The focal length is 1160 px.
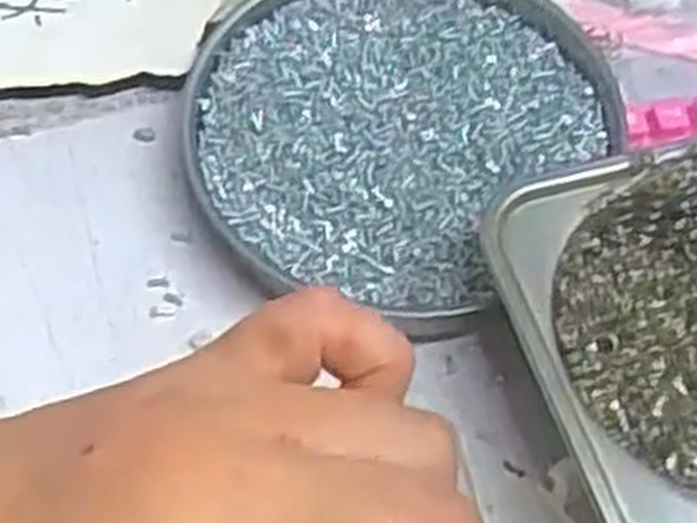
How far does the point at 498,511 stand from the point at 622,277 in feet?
0.24

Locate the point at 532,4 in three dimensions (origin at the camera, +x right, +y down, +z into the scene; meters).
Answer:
(0.063, -0.088, 0.397)

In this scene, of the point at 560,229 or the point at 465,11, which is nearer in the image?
the point at 560,229

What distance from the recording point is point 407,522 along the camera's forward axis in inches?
7.71

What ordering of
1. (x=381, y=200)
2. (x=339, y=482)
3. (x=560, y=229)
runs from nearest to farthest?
(x=339, y=482) → (x=560, y=229) → (x=381, y=200)

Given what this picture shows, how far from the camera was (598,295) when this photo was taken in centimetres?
32.0

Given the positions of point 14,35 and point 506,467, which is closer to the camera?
point 506,467

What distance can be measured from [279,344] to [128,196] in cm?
15.9

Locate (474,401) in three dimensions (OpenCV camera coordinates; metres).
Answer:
(0.037, 0.042, 0.347)

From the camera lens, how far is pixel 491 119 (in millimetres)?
381

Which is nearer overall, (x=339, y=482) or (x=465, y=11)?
(x=339, y=482)

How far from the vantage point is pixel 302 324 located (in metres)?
0.23

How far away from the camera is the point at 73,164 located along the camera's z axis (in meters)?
0.38

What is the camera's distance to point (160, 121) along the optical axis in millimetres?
389

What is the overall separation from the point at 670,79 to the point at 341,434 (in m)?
0.24

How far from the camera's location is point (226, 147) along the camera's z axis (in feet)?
1.22

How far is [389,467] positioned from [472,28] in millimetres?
227

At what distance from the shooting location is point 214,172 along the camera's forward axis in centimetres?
37.0

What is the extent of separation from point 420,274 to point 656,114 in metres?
0.10

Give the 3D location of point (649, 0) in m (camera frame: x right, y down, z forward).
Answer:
(0.108, -0.094, 0.419)

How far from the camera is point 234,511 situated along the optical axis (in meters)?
0.19

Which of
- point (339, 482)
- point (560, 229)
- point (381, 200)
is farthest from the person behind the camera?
point (381, 200)

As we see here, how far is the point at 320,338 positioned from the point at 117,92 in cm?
19.0
